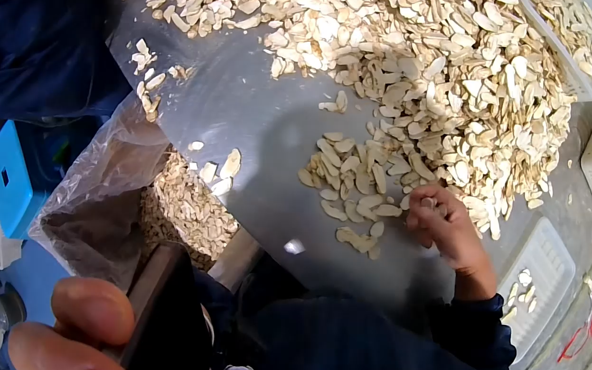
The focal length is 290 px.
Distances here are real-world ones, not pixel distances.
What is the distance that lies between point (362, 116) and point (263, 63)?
176 mm

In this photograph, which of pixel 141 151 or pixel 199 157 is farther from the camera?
pixel 141 151

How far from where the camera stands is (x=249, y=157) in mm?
416

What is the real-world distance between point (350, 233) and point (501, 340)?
27.6 centimetres

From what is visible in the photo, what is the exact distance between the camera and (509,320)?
0.42 m

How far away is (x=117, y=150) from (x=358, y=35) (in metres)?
0.60

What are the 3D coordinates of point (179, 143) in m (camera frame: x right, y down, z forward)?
(-0.180, -0.061, 0.417)

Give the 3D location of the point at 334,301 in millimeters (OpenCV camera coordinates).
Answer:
(39, 128, 300)

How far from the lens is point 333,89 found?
42.9 cm

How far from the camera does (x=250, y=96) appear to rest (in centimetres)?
42.1

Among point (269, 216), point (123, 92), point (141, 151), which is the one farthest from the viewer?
point (141, 151)

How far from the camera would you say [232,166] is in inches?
16.17

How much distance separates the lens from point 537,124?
1.077 feet

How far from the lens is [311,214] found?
41.4 cm

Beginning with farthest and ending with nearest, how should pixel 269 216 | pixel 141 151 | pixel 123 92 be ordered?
pixel 141 151 → pixel 123 92 → pixel 269 216

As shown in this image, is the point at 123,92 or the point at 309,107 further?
the point at 123,92

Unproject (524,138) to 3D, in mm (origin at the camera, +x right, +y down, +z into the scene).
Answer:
(335, -67, 328)

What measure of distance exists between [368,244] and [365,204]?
5.9 centimetres

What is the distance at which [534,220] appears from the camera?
0.44 metres

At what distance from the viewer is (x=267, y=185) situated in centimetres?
41.5

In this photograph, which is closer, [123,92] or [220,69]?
[220,69]

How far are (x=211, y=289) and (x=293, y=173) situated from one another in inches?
8.48

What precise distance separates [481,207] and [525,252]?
0.572 ft
